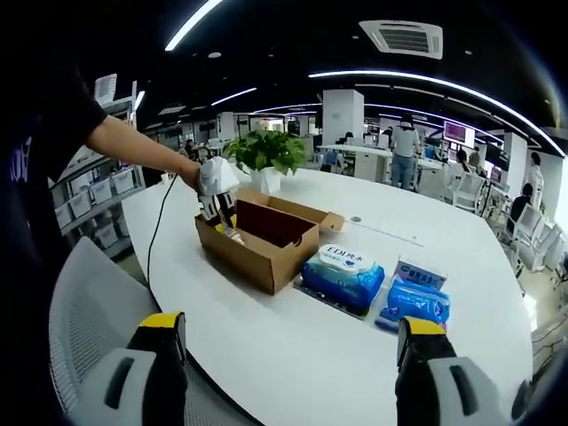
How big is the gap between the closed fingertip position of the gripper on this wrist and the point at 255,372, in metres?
0.186

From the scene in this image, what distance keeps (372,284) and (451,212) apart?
2.619 ft

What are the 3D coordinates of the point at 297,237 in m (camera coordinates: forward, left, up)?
(0.450, -0.014, -0.019)

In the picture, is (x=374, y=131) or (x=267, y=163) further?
(x=374, y=131)

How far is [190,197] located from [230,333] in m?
0.837

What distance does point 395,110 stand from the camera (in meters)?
4.686

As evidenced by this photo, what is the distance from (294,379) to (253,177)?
0.823 meters

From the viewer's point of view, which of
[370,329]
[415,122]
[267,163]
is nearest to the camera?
[370,329]

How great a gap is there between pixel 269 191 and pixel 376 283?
68.0cm

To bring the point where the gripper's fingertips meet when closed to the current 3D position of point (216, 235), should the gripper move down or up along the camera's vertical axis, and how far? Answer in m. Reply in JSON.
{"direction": "up", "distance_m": 0.042}

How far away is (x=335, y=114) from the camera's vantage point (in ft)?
15.626

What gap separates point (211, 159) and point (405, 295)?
0.419 m

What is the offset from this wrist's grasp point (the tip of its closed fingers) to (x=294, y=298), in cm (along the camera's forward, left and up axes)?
(21.4, 0.7, -7.7)

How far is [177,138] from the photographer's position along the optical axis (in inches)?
202.92

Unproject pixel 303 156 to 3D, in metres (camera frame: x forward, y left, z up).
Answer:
(0.796, -0.054, 0.328)

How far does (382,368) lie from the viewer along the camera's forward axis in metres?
0.200

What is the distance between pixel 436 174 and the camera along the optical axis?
2.248m

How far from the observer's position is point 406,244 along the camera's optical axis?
18.97 inches

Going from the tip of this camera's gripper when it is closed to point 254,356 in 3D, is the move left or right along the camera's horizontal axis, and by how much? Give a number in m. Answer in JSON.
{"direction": "left", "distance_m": 0.069}

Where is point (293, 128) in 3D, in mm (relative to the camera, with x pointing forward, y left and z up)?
(5422, -47, 3276)

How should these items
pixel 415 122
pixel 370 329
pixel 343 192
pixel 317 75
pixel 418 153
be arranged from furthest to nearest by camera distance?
pixel 415 122 → pixel 317 75 → pixel 418 153 → pixel 343 192 → pixel 370 329

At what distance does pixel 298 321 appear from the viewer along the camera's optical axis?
0.966 ft

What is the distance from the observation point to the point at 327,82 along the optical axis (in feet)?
13.235

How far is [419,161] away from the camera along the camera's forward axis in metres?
2.502

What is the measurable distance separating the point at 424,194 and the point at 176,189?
3342mm

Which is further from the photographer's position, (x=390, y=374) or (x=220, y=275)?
(x=220, y=275)

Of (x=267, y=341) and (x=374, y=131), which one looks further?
(x=374, y=131)
